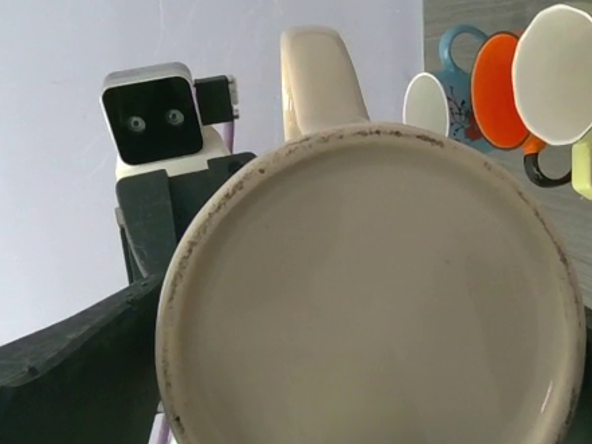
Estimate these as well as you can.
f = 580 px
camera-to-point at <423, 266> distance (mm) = 101
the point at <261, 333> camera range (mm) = 104
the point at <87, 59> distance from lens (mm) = 669
